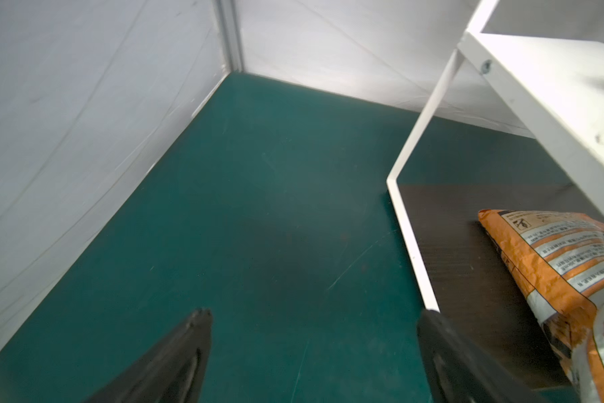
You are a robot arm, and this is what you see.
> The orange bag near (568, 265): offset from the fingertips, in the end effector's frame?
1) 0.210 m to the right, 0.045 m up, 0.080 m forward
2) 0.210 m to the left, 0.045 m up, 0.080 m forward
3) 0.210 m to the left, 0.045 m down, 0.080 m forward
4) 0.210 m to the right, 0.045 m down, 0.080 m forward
4
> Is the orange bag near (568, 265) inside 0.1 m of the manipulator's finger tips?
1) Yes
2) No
2
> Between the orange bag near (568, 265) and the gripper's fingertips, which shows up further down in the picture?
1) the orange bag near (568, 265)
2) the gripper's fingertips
2
